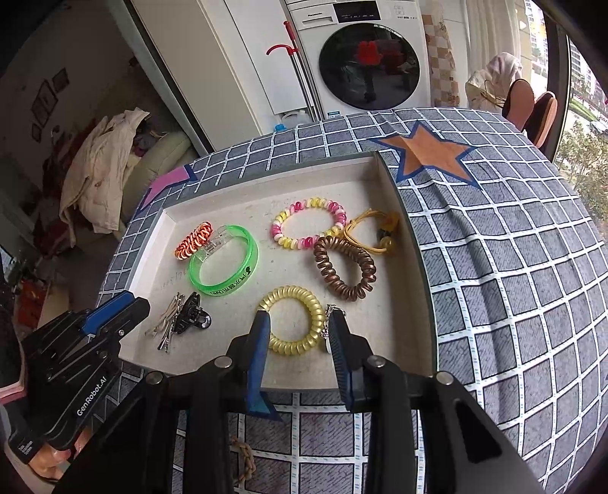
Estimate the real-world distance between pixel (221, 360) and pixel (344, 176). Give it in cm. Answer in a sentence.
Measured point to point, pixel (221, 360) and pixel (344, 176) are 22.0 centimeters apart.
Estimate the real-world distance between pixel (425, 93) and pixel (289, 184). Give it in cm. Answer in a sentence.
Measured point to point, pixel (425, 93) and pixel (289, 184) are 118.6 centimeters apart.
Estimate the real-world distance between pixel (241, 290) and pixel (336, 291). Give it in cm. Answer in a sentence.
Measured point to point, pixel (241, 290) and pixel (336, 291) are 8.7 centimeters apart.
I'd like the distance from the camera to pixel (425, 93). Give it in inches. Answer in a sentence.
Measured from the camera, pixel (425, 93) is 33.3 inches away.
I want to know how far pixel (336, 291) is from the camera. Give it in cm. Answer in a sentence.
The range from the camera to pixel (336, 291) is 17.0 centimeters.
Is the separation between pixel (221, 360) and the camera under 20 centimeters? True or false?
true
